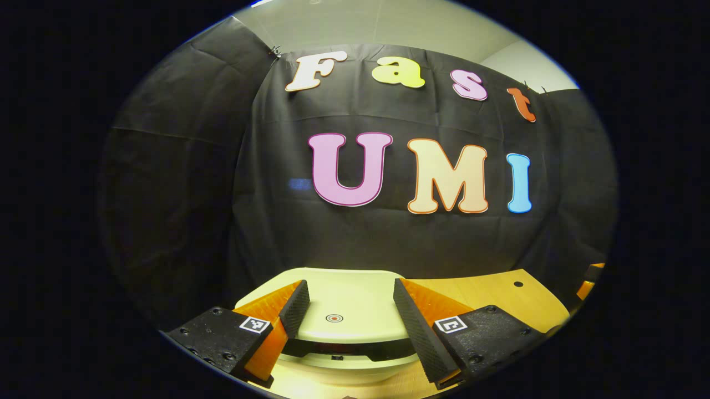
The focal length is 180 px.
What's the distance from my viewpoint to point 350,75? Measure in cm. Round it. 56 cm
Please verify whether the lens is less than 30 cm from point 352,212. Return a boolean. false
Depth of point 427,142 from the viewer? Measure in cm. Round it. 57 cm
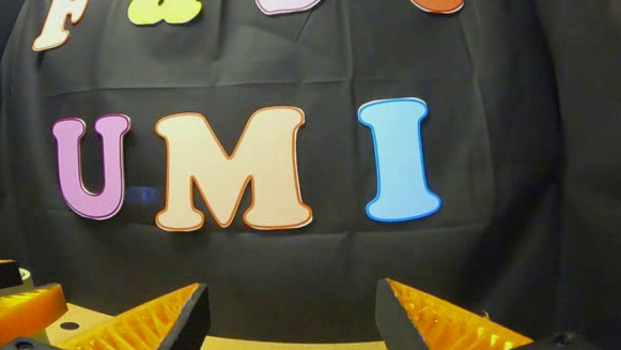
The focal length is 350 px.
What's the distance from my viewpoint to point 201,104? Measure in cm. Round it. 77 cm
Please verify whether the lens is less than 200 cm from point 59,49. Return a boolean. true
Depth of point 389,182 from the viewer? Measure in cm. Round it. 74 cm
